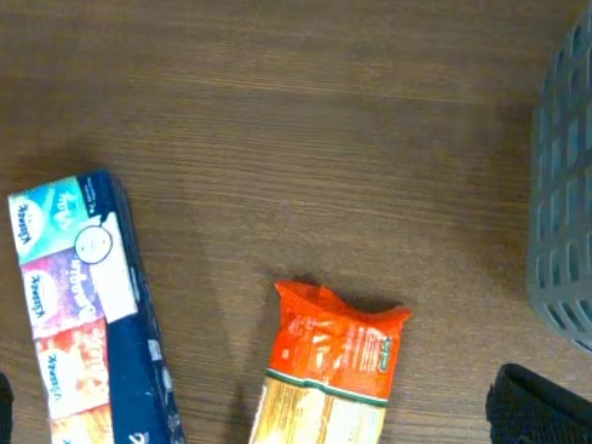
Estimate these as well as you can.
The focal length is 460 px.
pixel (444,229) depth estimate	36.3 cm
pixel (34,147) depth estimate	39.4 cm
pixel (495,417) depth estimate	8.0 cm
pixel (315,241) depth estimate	36.4 cm
pixel (93,373) depth estimate	28.9 cm
